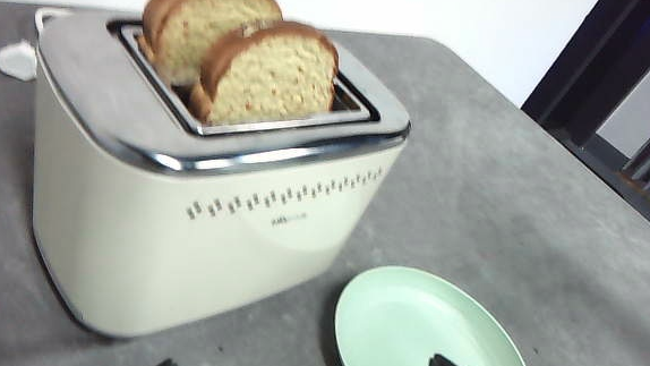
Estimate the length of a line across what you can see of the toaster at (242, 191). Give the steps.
Real span ≈ 25.1 cm
Edge pixels: (34, 161), (365, 210)
Span in the image = √((365 - 34)² + (210 - 161)²) = 335 px
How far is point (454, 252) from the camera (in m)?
0.639
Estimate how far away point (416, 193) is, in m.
0.701
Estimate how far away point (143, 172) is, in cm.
26.7
